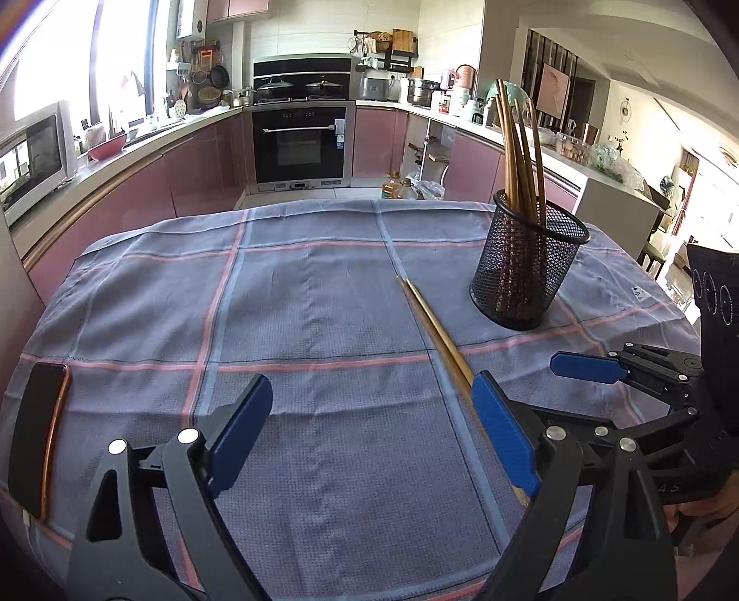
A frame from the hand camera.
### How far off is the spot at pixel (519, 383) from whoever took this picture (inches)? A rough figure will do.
That's 7 in.

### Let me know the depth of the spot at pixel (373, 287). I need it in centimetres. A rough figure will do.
The camera is 25 cm from the spot at pixel (373, 287).

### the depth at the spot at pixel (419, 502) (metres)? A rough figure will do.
Close to 0.12 m.

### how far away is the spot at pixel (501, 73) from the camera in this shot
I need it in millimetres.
I'd estimate 1248 mm.

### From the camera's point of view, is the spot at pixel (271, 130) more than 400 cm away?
no

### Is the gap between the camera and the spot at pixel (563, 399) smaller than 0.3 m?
yes

